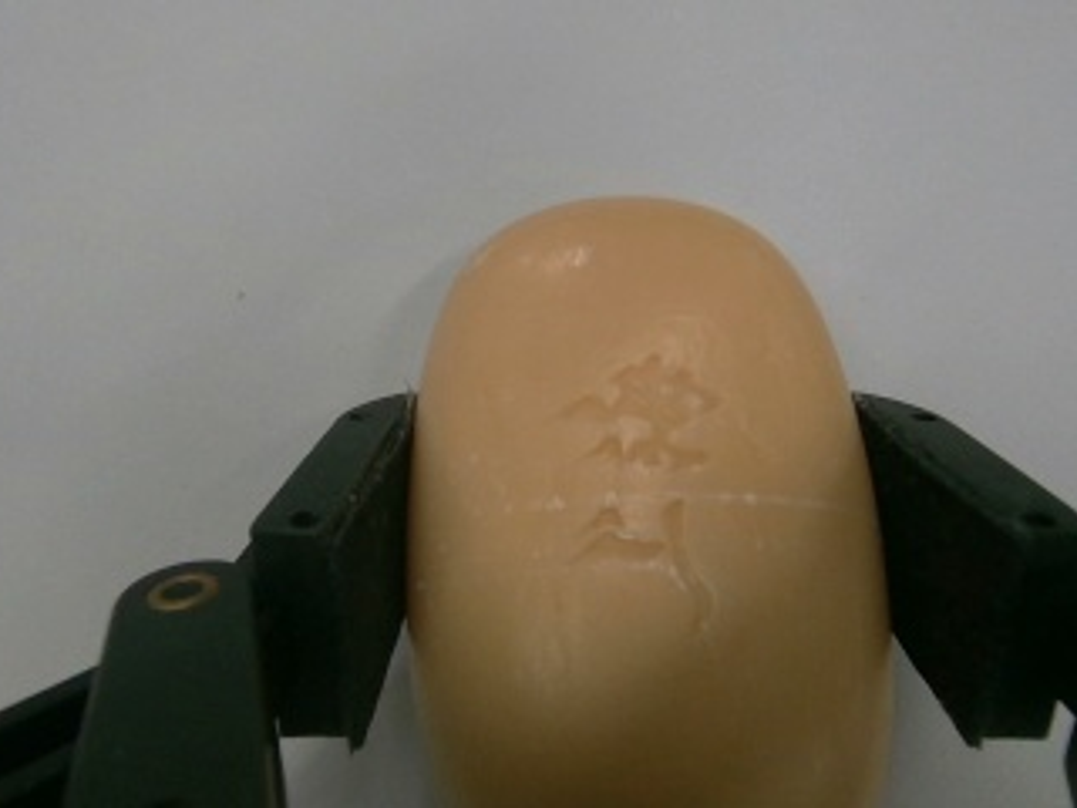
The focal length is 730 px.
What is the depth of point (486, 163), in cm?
13.1
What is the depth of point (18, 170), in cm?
13.3
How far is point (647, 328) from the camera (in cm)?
7.8
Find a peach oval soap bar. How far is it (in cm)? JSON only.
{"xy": [647, 597], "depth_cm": 6.7}
